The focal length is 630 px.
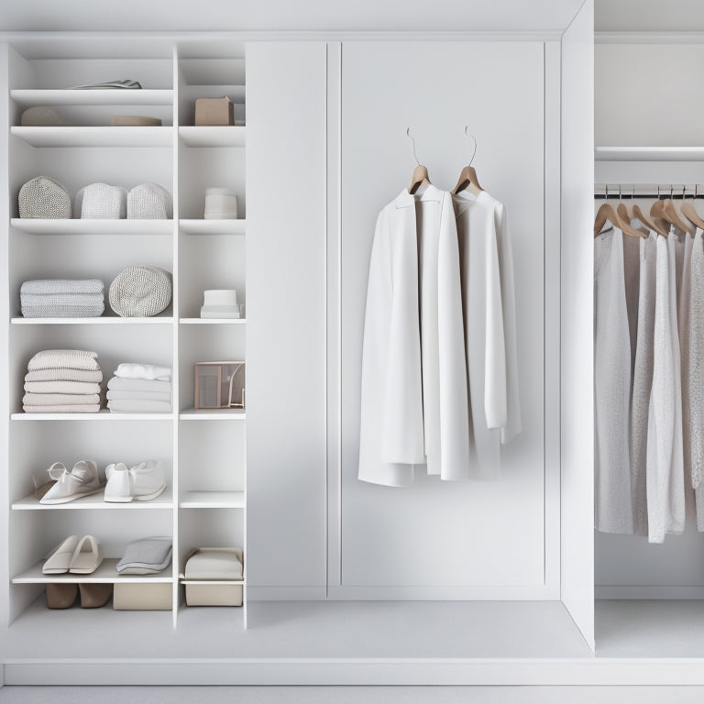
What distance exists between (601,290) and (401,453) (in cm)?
95

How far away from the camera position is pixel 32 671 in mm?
2125

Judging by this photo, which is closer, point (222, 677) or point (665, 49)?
point (222, 677)

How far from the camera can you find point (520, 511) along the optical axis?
100 inches

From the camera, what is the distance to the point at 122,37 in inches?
96.8

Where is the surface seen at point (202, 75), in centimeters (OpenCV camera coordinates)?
(-64, -118, 272)

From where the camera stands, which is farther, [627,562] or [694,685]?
[627,562]

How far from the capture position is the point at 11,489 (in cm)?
246

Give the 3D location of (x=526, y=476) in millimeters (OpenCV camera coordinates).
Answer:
(700, 498, 2545)

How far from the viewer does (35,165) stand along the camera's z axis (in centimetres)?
275

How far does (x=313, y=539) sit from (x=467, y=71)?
1964mm

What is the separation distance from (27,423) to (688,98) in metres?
3.05

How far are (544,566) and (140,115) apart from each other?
8.45 ft

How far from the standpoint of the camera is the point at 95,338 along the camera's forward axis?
2795 millimetres

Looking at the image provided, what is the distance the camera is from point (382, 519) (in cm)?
254

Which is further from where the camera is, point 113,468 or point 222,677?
point 113,468

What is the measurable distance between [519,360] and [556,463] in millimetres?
437

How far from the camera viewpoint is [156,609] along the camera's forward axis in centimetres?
252

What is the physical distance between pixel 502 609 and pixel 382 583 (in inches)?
18.8

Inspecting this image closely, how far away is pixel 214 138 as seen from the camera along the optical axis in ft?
8.46

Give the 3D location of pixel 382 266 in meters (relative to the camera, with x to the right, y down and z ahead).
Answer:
(0.12, -0.32, 2.39)
